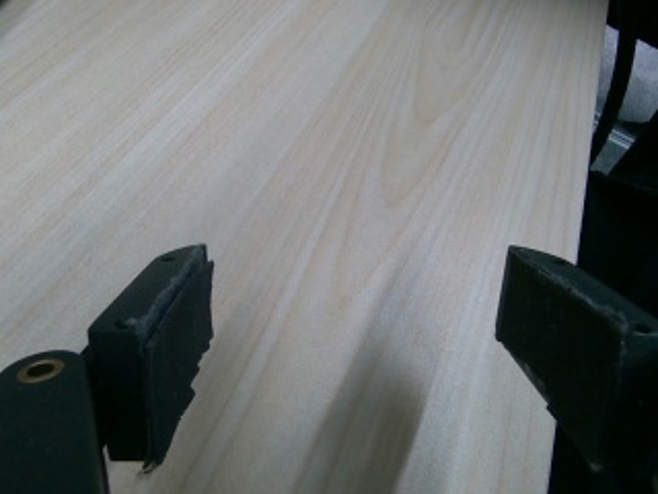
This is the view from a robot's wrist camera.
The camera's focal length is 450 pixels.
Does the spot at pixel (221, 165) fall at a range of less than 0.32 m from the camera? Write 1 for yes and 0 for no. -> 1
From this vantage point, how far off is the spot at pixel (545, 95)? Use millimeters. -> about 198 mm
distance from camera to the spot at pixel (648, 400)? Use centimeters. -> about 6.6 cm
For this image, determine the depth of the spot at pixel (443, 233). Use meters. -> about 0.148 m
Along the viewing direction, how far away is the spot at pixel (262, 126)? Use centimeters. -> about 15.1 cm
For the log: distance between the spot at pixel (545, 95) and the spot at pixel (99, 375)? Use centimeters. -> about 20.5 cm
